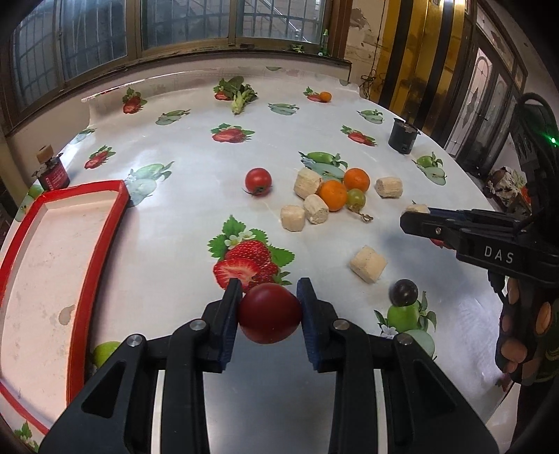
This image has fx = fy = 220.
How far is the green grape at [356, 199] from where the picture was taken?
9.3 inches.
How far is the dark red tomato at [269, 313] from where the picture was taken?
3.8 inches.
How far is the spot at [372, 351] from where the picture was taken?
2.5 inches.
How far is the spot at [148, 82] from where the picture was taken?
16.2 inches.
